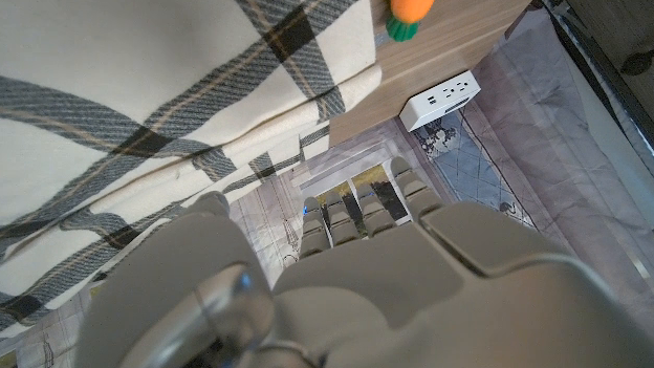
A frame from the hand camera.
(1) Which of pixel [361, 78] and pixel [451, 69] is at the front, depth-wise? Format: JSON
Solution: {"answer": "pixel [361, 78]"}
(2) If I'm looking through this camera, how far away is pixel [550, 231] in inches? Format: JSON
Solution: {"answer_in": 18.7}
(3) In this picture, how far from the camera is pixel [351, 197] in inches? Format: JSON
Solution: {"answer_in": 20.4}
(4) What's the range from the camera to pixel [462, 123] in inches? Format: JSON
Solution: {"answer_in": 21.4}
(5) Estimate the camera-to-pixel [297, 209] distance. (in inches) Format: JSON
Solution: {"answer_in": 20.3}
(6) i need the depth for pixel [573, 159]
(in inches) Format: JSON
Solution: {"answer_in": 18.8}
